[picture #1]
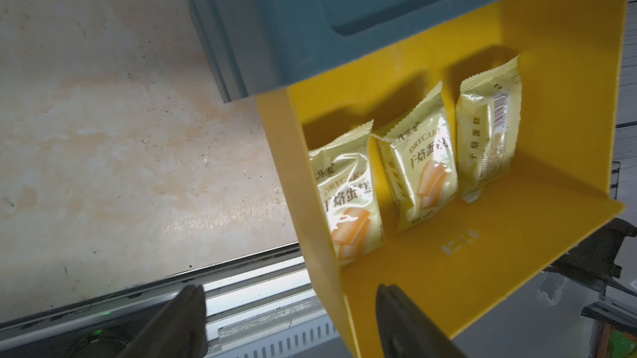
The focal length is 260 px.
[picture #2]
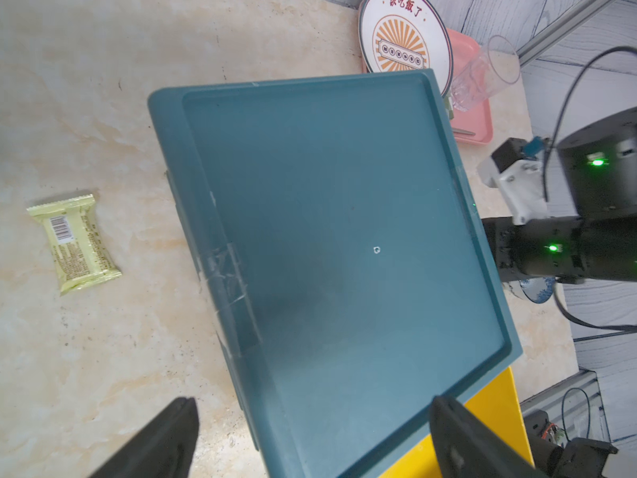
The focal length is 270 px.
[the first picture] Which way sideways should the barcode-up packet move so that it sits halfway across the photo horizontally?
left

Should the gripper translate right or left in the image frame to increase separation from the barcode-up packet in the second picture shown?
right

